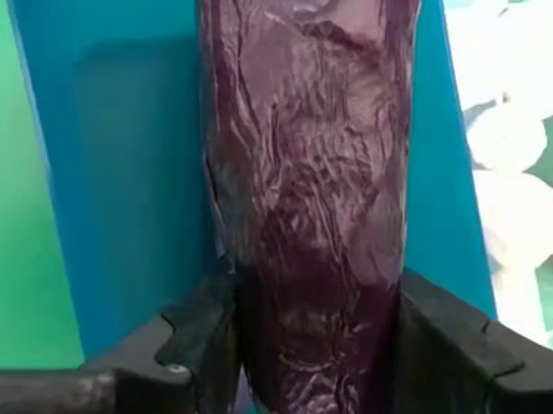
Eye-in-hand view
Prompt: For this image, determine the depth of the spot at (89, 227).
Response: 15.8 centimetres

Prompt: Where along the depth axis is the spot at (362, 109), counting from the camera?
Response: 7.3 centimetres

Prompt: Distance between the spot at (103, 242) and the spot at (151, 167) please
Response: 3.1 centimetres

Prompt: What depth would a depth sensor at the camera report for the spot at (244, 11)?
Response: 7.0 centimetres

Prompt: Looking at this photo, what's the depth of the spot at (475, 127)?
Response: 19.3 centimetres

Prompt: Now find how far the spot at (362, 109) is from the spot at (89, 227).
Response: 11.6 centimetres

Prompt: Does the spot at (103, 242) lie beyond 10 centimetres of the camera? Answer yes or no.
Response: yes

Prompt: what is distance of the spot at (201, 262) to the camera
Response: 17.5 centimetres

